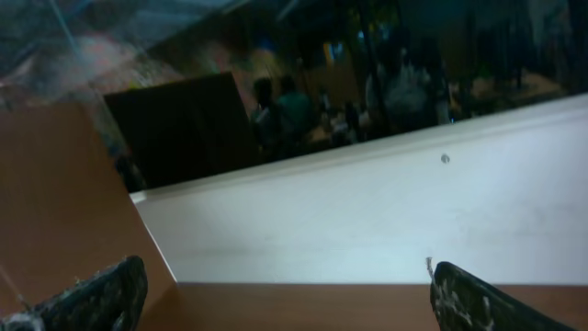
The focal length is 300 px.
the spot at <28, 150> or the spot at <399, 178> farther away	The spot at <28, 150>.
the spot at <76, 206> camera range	38 inches.
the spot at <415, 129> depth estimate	30 inches.
